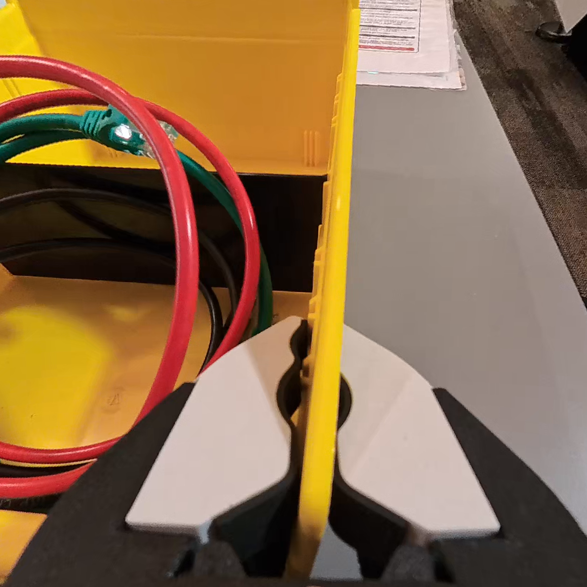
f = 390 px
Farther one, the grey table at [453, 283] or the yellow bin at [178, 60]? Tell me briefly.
Probably the yellow bin.
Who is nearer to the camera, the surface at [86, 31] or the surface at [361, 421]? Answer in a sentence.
The surface at [361, 421] is nearer.
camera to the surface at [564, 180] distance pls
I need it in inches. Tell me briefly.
Roughly 58.4 inches.
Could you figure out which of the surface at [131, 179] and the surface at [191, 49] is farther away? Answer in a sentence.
The surface at [191, 49] is farther.
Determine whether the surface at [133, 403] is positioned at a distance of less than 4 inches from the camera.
no
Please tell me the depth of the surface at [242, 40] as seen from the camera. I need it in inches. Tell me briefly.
10.4 inches from the camera.
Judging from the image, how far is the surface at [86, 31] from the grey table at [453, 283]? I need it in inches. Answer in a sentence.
That's roughly 10.5 inches.
